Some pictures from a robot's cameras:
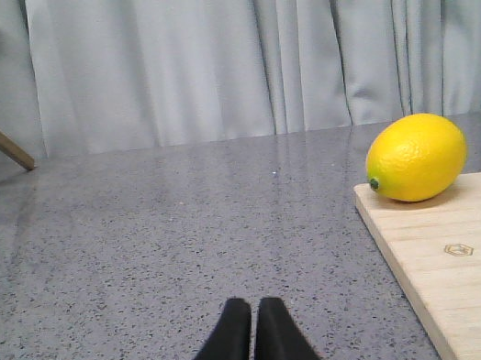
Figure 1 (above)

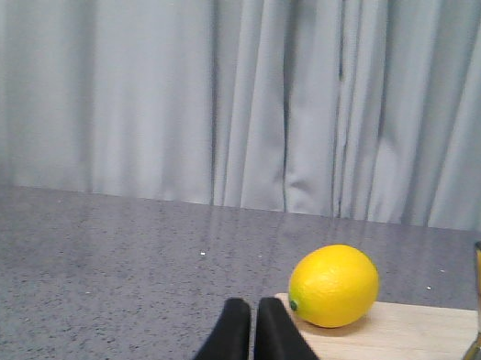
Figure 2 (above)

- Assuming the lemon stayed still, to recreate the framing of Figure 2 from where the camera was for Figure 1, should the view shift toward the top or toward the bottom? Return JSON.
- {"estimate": "toward the top"}
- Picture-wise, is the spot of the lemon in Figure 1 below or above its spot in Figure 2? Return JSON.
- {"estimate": "above"}
